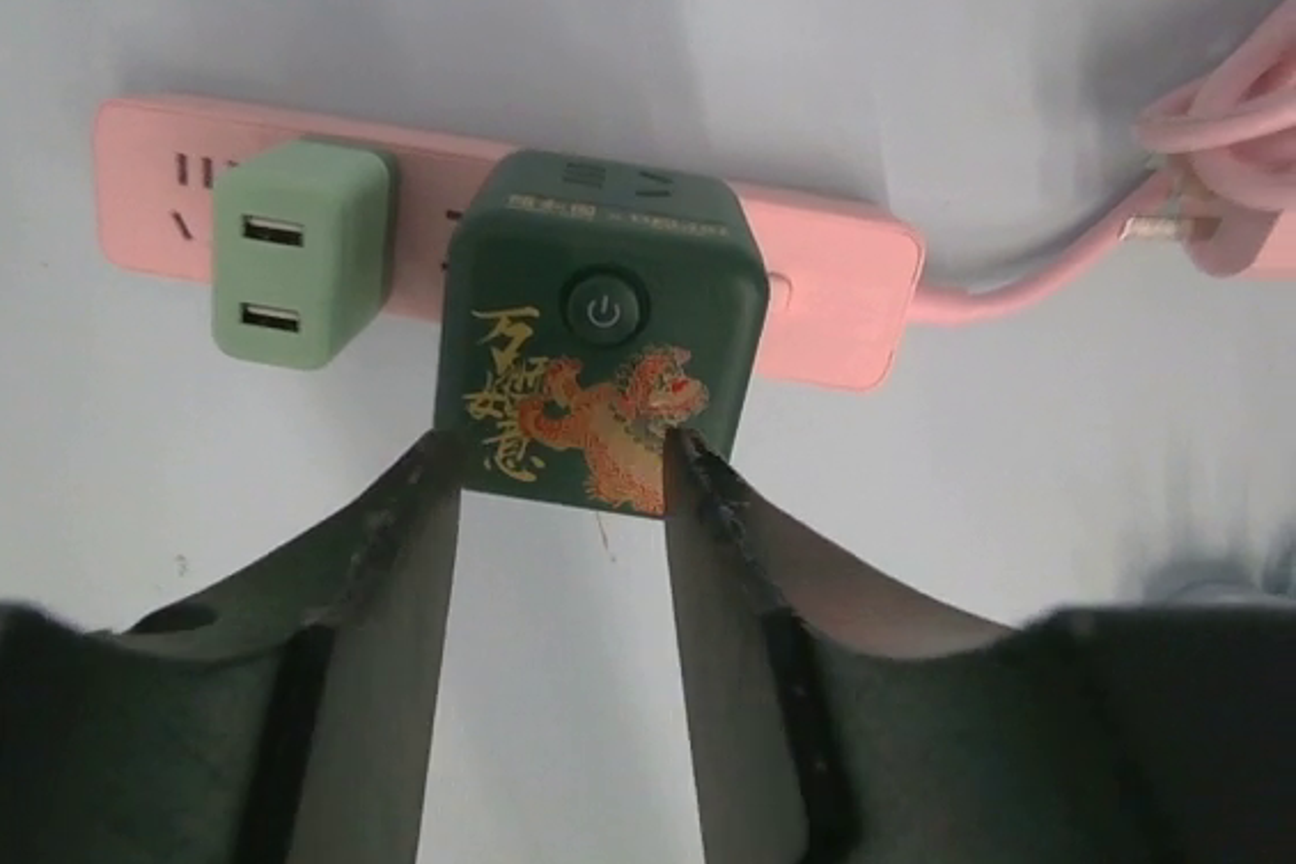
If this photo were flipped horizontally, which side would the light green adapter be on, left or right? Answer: right
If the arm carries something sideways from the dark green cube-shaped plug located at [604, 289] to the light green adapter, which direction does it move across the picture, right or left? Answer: left
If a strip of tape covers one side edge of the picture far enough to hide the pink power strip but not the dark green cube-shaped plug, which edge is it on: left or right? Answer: right
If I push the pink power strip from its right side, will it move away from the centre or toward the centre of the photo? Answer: toward the centre
